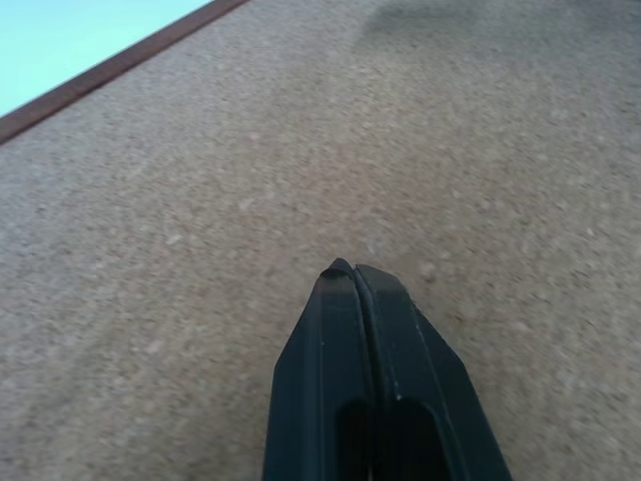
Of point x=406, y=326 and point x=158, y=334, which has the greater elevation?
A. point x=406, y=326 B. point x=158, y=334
A. point x=406, y=326
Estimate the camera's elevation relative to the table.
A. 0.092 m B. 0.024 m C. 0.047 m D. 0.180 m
A. 0.092 m
